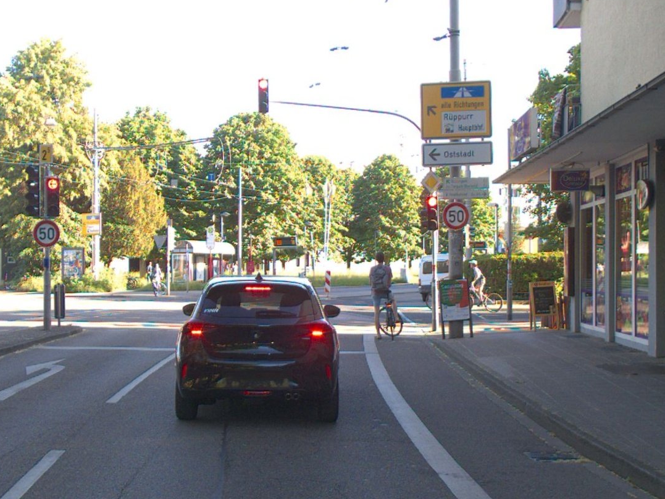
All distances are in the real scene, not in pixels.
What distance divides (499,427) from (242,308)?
2.87 metres

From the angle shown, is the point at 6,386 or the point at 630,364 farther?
the point at 630,364

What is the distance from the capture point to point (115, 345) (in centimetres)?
1882

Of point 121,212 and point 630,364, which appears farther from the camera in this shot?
point 121,212

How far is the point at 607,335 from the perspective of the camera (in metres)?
18.9

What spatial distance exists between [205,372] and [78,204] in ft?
201

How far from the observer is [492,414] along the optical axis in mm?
10959

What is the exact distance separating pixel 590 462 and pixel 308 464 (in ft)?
7.86

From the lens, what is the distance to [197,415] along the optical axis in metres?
10.0

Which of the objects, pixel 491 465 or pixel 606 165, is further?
pixel 606 165

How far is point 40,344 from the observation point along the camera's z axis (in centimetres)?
1874

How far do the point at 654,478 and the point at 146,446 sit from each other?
4.21 metres

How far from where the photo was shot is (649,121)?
534 inches

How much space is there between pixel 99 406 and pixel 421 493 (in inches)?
200

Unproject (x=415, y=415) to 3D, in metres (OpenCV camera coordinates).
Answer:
(0.90, 1.73, 10.85)

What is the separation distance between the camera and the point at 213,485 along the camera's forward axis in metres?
7.19

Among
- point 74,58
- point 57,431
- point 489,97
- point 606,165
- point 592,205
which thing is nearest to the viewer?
point 57,431

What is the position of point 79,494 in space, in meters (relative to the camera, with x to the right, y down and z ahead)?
(-1.76, 1.63, 6.85)

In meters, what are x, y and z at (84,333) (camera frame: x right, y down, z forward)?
(-5.68, 1.83, 22.53)

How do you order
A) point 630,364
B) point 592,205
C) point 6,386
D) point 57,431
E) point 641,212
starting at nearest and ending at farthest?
point 57,431 → point 6,386 → point 630,364 → point 641,212 → point 592,205

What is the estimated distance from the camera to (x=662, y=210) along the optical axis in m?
15.3

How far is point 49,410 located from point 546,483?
18.2ft

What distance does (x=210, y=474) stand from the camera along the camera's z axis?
7.62 meters
